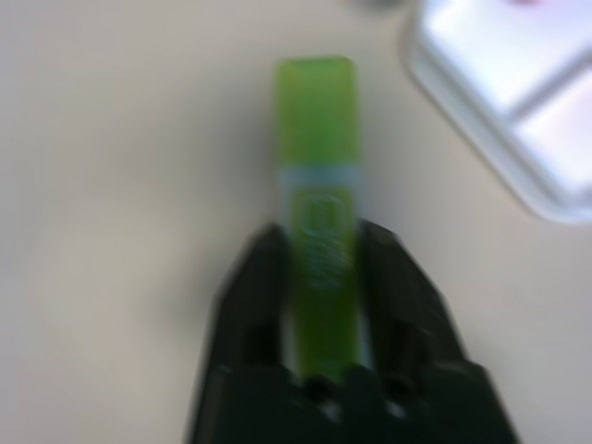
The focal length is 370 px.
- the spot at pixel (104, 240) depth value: 13.3 cm
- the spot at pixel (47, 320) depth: 13.4 cm
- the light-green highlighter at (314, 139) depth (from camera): 10.6 cm
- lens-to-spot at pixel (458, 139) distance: 12.6 cm
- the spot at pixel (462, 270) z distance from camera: 12.3 cm
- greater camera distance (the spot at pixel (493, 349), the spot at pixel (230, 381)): the spot at pixel (493, 349)
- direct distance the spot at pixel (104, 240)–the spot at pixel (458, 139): 13.1 cm
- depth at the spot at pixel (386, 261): 9.7 cm
